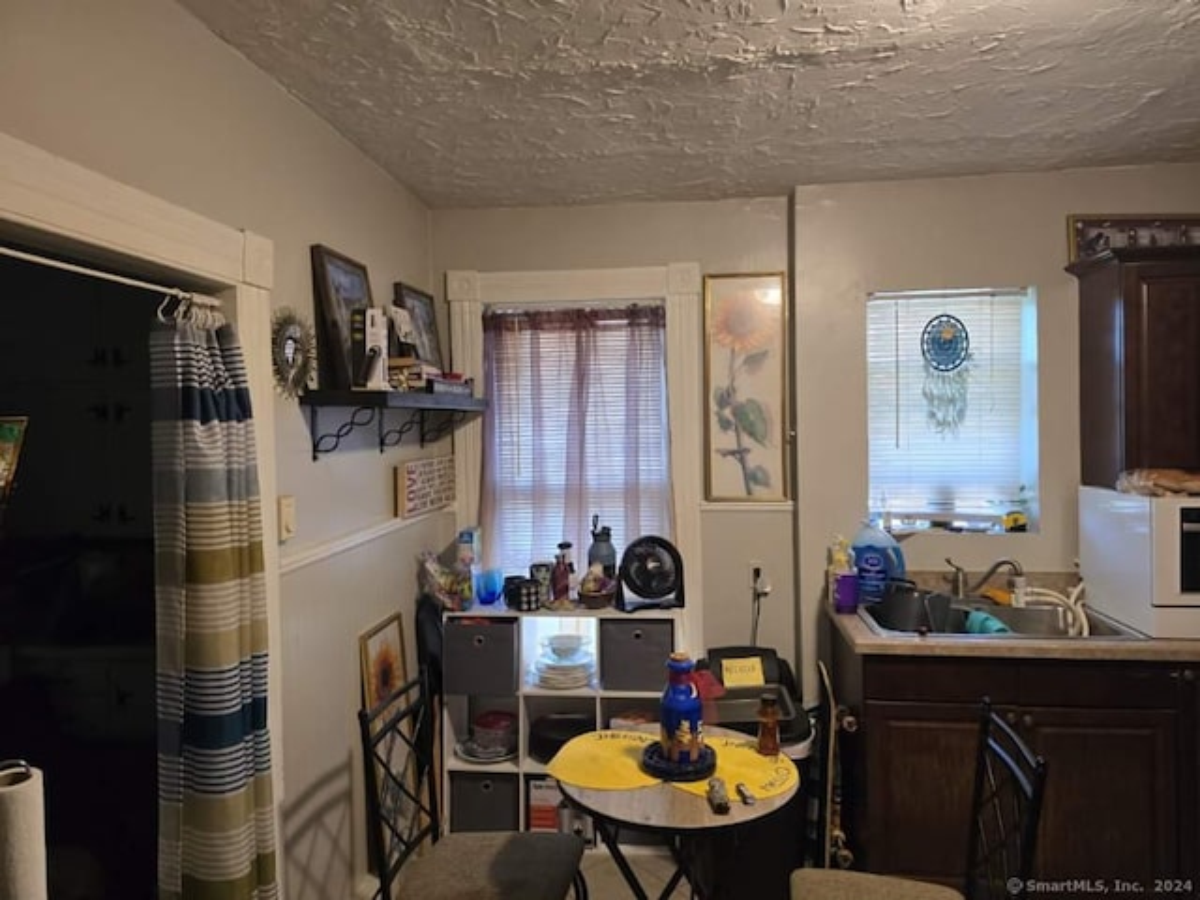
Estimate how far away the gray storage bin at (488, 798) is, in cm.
279.7
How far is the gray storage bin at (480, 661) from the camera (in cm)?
274.4
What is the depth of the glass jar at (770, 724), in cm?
185.1
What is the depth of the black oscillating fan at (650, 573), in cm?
282.6
